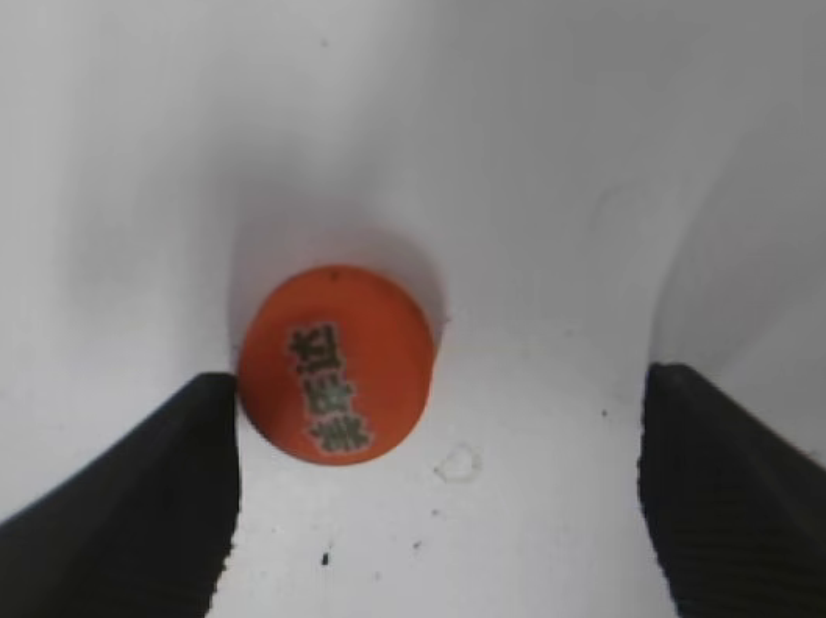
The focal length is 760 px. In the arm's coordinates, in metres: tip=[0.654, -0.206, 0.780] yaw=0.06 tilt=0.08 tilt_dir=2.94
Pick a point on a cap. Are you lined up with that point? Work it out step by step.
Cap: pixel (334, 364)
Going straight down, the gripper lands at: (444, 412)
Gap right in the image ≈ -0.015 m
Gap up in the image ≈ 0.016 m
Image right, in the arm's axes = (cos(yaw), sin(yaw)) = (cos(0.06), sin(0.06)) = (0.998, 0.060)
Image up, in the arm's axes = (-sin(yaw), cos(yaw)) = (-0.060, 0.998)
Move = gap right · image right + gap up · image up = -0.015 · (0.998, 0.060) + 0.016 · (-0.060, 0.998) = (-0.016, 0.015) m
Goal = tip + move = (0.654, -0.206) + (-0.016, 0.015) = (0.638, -0.191) m
Distance to move = √((-0.016)² + 0.015²) = 0.022 m
Lined up (within 0.02 m)? 0.022 ≥ 0.02, so no
